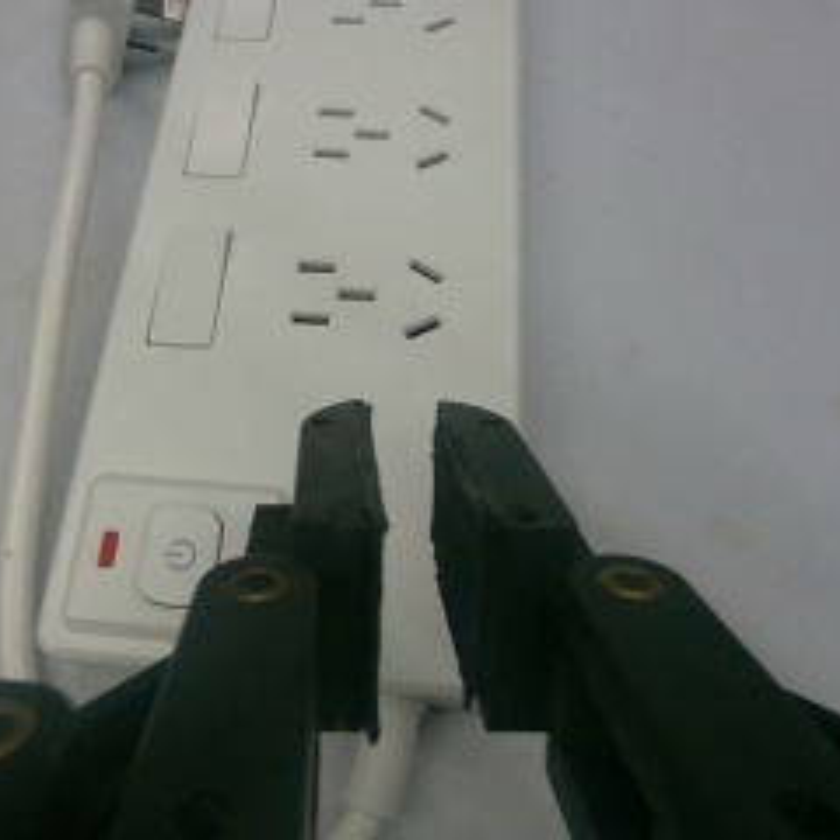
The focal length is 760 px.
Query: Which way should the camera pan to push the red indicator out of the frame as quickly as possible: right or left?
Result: right
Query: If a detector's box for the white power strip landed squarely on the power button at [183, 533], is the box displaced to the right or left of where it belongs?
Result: left
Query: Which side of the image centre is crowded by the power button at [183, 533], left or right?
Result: left
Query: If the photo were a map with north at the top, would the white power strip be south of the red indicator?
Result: no
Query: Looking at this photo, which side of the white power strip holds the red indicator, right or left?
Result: left
